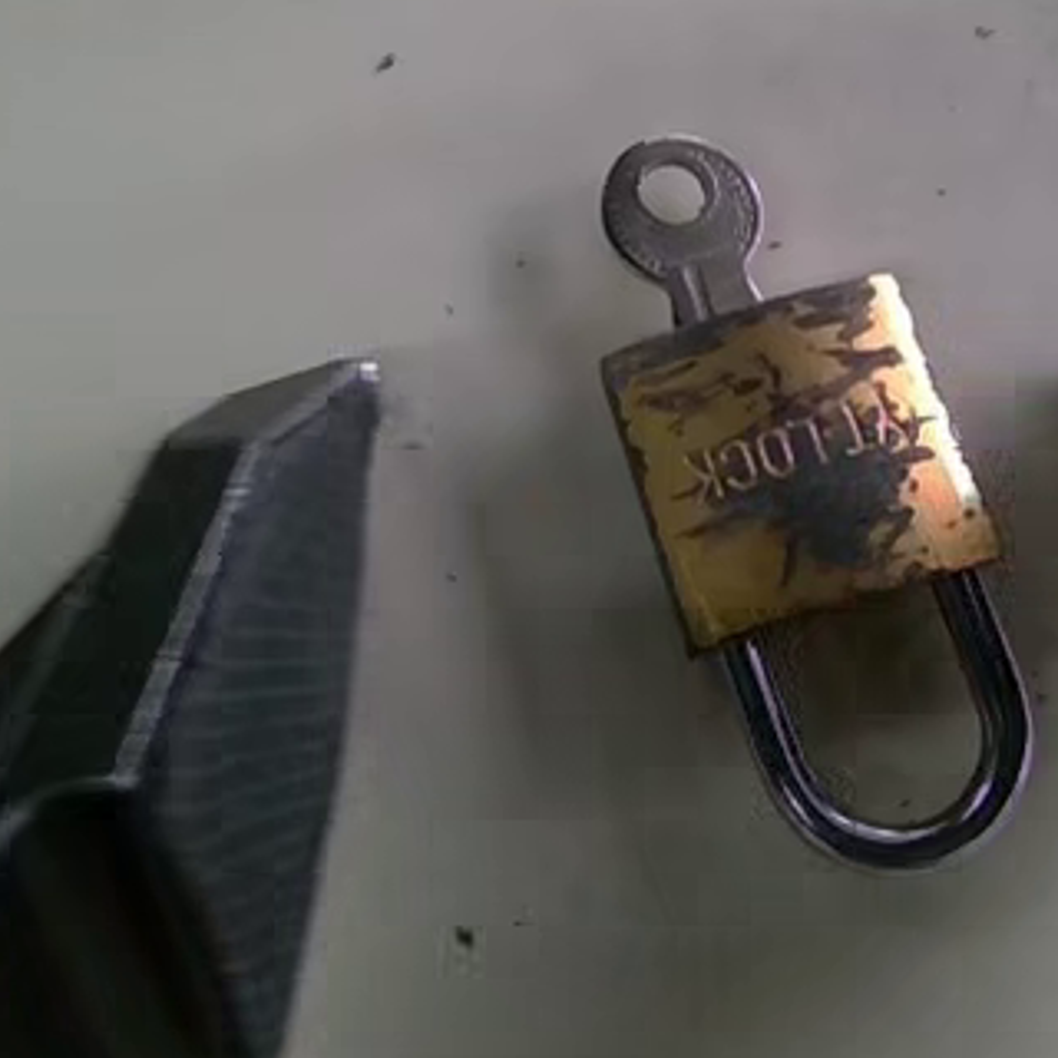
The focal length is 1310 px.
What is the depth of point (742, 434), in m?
0.09
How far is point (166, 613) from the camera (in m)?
0.07
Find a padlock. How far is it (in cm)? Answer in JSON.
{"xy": [801, 474], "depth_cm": 9.0}
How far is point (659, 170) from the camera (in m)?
0.11
